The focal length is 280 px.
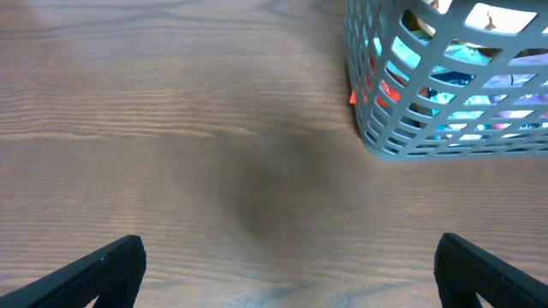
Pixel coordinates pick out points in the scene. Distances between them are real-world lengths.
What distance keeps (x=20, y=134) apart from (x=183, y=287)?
0.329 metres

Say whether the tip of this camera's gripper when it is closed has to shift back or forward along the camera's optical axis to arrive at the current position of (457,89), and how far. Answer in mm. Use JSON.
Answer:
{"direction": "forward", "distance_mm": 86}

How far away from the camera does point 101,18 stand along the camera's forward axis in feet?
1.598

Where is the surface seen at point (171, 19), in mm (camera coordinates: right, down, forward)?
(-180, -235, 479)

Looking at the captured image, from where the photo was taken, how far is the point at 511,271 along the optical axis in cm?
6.0

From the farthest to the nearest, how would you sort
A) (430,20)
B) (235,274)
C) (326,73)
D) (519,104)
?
(326,73)
(235,274)
(519,104)
(430,20)

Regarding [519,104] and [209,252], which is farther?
[209,252]

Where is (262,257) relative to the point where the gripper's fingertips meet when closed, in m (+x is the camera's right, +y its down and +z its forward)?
(-0.014, 0.082, 0.218)

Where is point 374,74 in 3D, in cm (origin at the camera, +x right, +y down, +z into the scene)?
(8.5, -6.9, 23.8)

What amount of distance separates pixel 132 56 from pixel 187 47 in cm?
9.0

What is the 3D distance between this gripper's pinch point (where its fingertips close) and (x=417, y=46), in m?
0.151

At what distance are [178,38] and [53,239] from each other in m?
0.339

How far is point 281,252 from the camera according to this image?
0.314 m

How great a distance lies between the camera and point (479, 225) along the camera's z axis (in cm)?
31.7

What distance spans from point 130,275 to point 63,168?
363 mm

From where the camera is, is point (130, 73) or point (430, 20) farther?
point (130, 73)

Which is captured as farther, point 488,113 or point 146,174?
point 146,174

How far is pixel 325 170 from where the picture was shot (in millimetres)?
353

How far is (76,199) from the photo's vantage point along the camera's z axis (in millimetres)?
349

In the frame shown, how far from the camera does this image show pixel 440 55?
0.161m

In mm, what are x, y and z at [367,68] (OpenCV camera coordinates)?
(85, -79, 255)

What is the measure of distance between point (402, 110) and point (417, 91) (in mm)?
32

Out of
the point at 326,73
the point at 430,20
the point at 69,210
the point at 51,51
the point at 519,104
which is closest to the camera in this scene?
the point at 430,20

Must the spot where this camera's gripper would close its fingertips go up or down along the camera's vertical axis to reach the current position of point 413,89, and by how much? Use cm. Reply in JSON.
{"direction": "up", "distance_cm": 8.1}

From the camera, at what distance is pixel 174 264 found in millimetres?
313

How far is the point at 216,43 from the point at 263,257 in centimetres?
33.8

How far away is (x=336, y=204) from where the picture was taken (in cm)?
33.5
